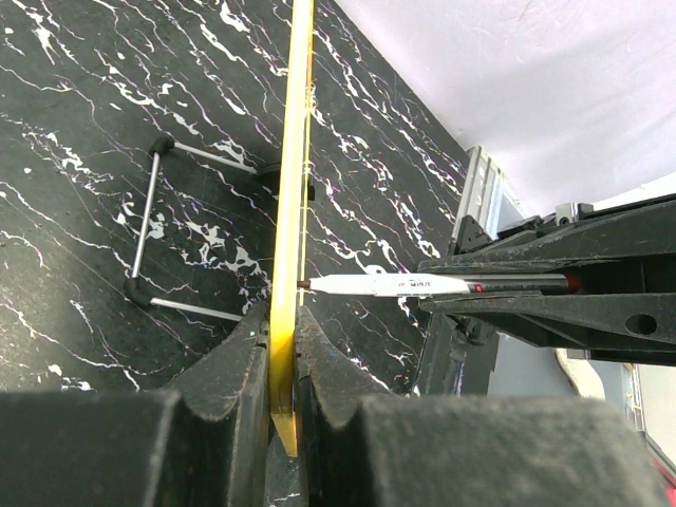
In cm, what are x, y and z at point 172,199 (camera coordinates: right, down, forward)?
(-14.5, -4.8, 38.6)

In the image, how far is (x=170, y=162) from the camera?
15.64 inches

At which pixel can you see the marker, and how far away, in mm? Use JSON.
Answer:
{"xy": [387, 285], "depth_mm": 200}

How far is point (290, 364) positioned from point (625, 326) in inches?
5.57

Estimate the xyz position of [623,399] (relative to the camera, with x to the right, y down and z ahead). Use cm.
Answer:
(52.6, 27.1, 89.8)

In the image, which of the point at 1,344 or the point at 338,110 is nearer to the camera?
the point at 1,344

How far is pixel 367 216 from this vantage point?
0.566m

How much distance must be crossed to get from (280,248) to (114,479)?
0.332ft

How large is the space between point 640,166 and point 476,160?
0.254 metres

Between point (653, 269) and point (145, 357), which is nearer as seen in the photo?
point (653, 269)

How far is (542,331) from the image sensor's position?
23.6 centimetres

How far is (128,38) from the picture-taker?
41.5 centimetres

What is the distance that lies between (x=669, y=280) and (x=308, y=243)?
0.332 meters

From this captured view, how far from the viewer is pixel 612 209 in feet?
0.744

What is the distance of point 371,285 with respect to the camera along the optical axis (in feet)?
0.656

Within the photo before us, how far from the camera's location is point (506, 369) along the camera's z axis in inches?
25.89

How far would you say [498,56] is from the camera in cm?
73.4
